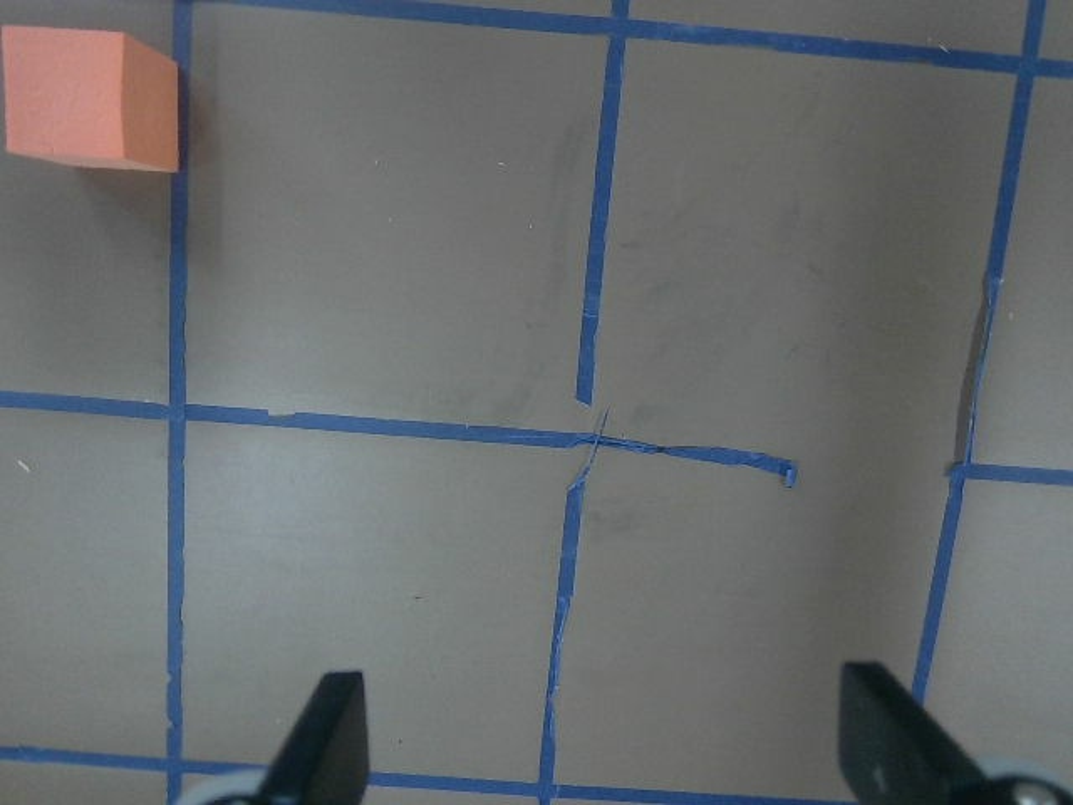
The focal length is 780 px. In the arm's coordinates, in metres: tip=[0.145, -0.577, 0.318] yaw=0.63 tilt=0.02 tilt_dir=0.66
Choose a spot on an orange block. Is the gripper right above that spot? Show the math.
Orange block: pixel (91, 96)
Where the gripper would land: (551, 446)
Gap right in the image ≈ -0.224 m
Gap up in the image ≈ 0.192 m
Image right, in the arm's axes = (cos(yaw), sin(yaw)) = (cos(0.63), sin(0.63)) = (0.808, 0.589)
Image up, in the arm's axes = (-sin(yaw), cos(yaw)) = (-0.589, 0.808)
Move = gap right · image right + gap up · image up = -0.224 · (0.808, 0.589) + 0.192 · (-0.589, 0.808) = (-0.294, 0.023) m
New position = tip + move = (0.145, -0.577) + (-0.294, 0.023) = (-0.149, -0.554) m
Distance to move = √((-0.294)² + 0.023²) = 0.295 m
Lined up (within 0.02 m)? 0.295 ≥ 0.02, so no
